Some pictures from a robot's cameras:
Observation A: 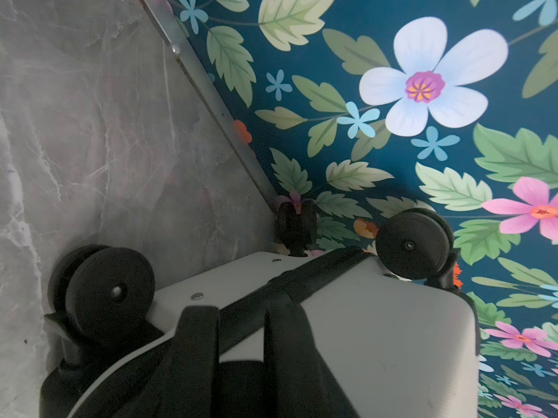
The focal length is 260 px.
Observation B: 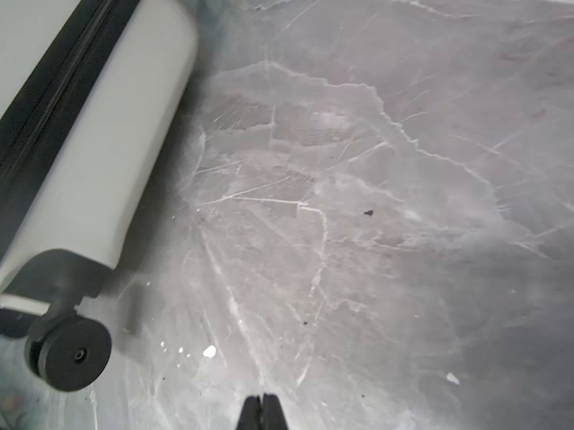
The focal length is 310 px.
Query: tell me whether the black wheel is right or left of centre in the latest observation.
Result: Left
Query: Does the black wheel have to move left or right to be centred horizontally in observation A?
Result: Right
